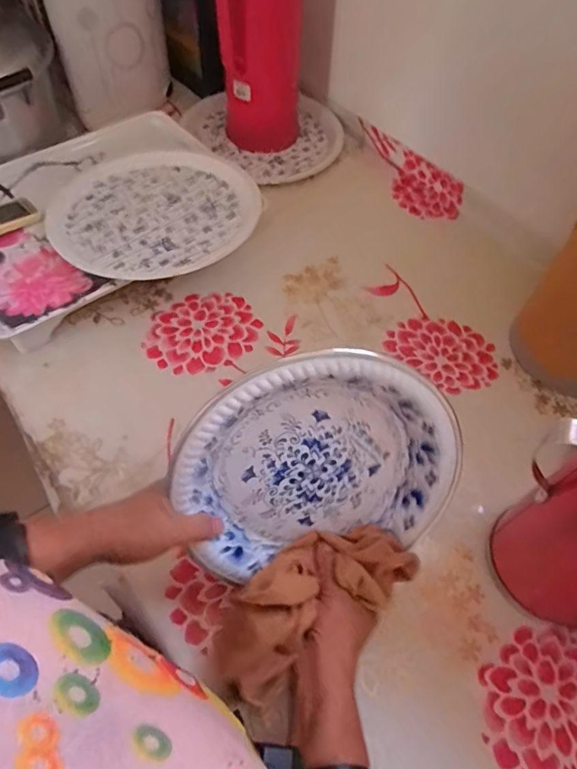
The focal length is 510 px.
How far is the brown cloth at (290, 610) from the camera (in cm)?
44.0
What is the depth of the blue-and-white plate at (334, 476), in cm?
43.2
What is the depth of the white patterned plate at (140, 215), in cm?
74.5
